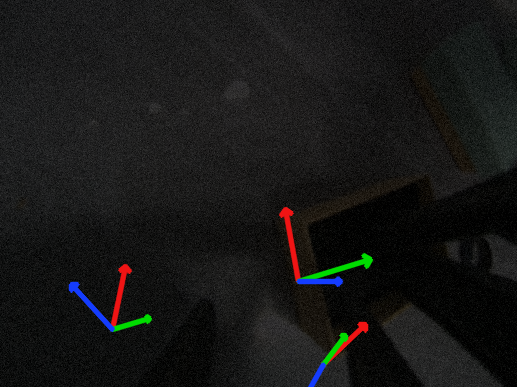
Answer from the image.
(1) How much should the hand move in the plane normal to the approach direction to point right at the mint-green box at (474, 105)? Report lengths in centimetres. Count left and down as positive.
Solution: -11.2, -3.7
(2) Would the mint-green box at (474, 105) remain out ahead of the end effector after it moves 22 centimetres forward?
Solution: nope
